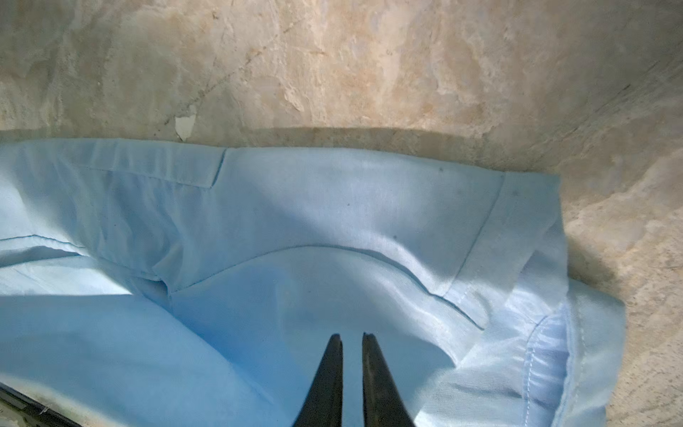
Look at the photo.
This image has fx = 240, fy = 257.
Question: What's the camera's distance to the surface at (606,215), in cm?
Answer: 11.1 cm

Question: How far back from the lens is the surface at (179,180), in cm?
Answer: 15.5 cm

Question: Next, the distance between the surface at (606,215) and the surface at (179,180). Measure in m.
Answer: 0.234 m

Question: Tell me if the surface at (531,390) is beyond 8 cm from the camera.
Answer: yes

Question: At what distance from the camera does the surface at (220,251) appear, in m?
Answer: 0.155 m

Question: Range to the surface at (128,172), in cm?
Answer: 16.7 cm

